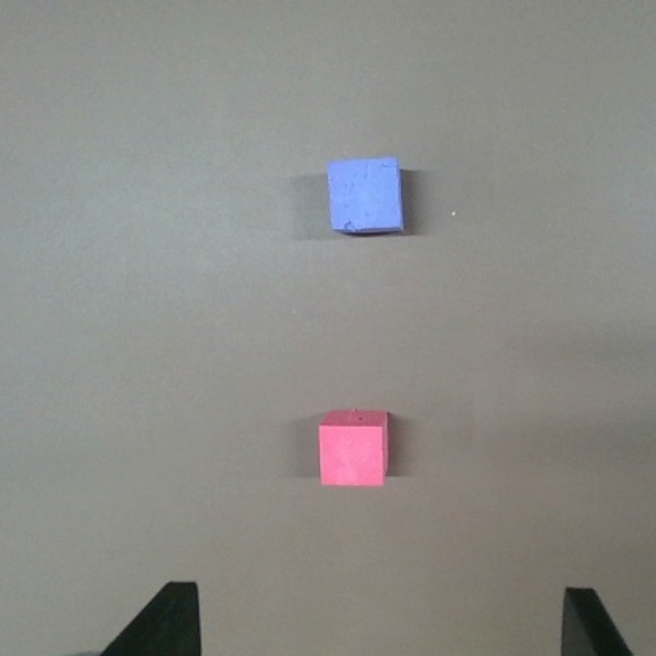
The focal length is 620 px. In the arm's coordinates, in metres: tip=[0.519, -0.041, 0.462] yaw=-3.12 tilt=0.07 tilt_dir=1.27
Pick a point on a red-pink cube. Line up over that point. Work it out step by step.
Red-pink cube: at (354, 437)
Going straight down, the gripper lands at: (420, 380)
Gap right in the picture ≈ -0.062 m
Gap up in the picture ≈ -0.046 m
Picture right, in the arm's axes = (cos(yaw), sin(yaw)) = (cos(-3.12), sin(-3.12)) = (-1.000, -0.022)
Picture up, in the arm's axes = (-sin(yaw), cos(yaw)) = (0.022, -1.000)
Move = gap right × picture right + gap up × picture up = -0.062 × (-1.000, -0.022) + (-0.046) × (0.022, -1.000) = (0.061, 0.047) m
New position = tip + move = (0.519, -0.041) + (0.061, 0.047) = (0.580, 0.006) m
Distance to move = √(0.061² + 0.047²) = 0.077 m
Lined up already (within 0.02 m)? 0.077 ≥ 0.02, so no
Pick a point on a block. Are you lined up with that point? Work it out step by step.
Block: at (363, 187)
Going straight down, the gripper lands at: (420, 380)
Gap right in the picture ≈ -0.044 m
Gap up in the picture ≈ 0.180 m
Picture right, in the arm's axes = (cos(yaw), sin(yaw)) = (cos(-3.12), sin(-3.12)) = (-1.000, -0.022)
Picture up, in the arm's axes = (-sin(yaw), cos(yaw)) = (0.022, -1.000)
Move = gap right × picture right + gap up × picture up = -0.044 × (-1.000, -0.022) + 0.180 × (0.022, -1.000) = (0.048, -0.179) m
New position = tip + move = (0.519, -0.041) + (0.048, -0.179) = (0.567, -0.220) m
Distance to move = √(0.048² + (-0.179)²) = 0.185 m
Lined up (within 0.02 m)? 0.185 ≥ 0.02, so no
